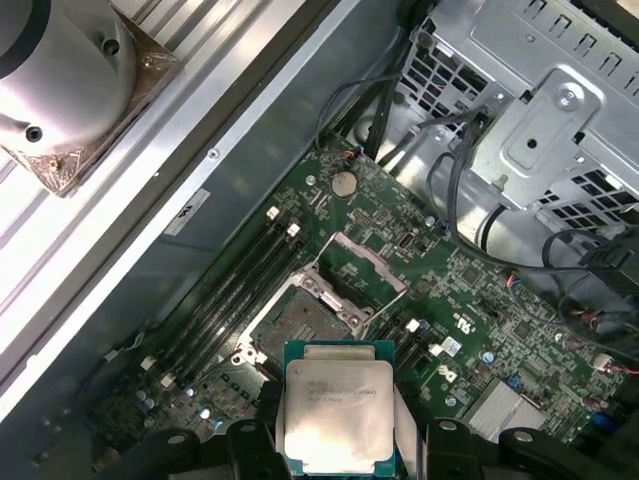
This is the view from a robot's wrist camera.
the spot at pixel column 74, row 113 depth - 0.305 meters
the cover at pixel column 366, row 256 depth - 0.312 meters
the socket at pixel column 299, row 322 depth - 0.308 meters
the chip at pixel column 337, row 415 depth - 0.155 meters
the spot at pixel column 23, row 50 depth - 0.250 meters
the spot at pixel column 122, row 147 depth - 0.348 meters
